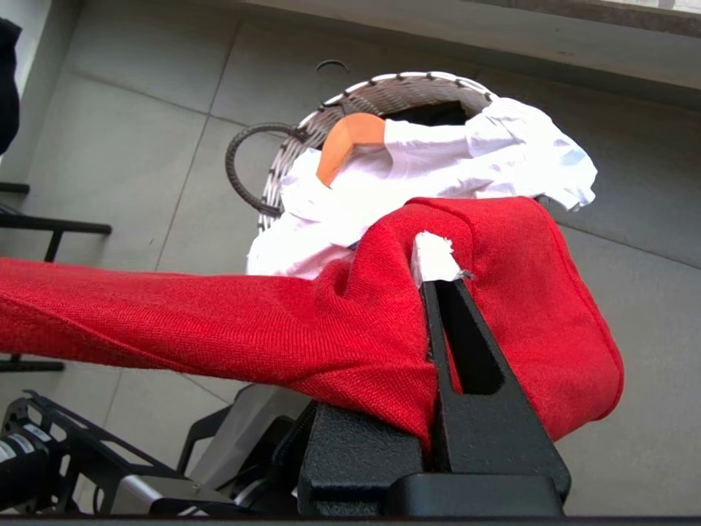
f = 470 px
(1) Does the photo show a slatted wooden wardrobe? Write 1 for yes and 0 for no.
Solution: 0
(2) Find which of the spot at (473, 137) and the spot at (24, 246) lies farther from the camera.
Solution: The spot at (24, 246)
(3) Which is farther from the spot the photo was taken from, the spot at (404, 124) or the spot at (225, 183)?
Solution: The spot at (225, 183)
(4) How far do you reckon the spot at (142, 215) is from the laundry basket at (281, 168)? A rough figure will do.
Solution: 73 cm
